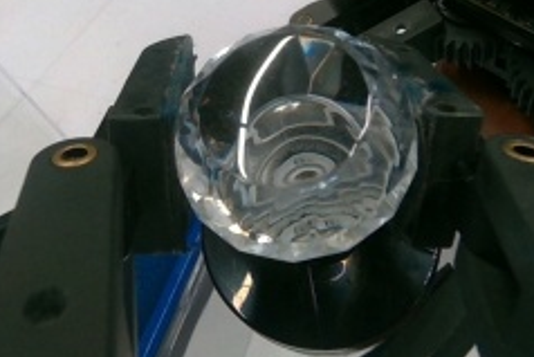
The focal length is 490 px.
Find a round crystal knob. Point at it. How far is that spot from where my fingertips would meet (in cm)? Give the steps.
Where the fingertips would meet: at (273, 89), depth ≈ 10.8 cm
Round crystal knob: at (295, 126), depth ≈ 8.5 cm
Forward = object depth - fingertip depth = 8.5 - 10.8 = -2.3 cm
Right of the fingertips ≈ 0.3 cm
Down from the fingertips ≈ 0.7 cm
Straight-line distance = √(forward² + right² + down²) = √((-2.3)² + 0.3² + 0.7²) = 2.4 cm
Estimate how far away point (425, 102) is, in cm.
8.4
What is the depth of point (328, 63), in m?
0.086
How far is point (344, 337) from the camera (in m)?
0.091
